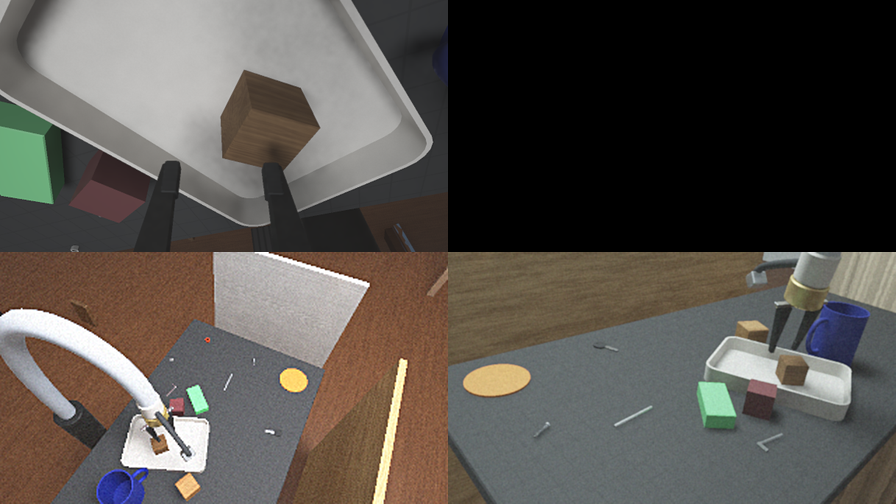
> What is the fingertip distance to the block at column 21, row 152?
14.8 centimetres
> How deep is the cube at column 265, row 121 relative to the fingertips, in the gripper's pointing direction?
2.1 centimetres
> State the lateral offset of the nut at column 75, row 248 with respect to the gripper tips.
17.9 centimetres to the left
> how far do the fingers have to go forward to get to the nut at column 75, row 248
1.2 centimetres
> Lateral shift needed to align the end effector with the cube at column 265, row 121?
2.3 centimetres to the right
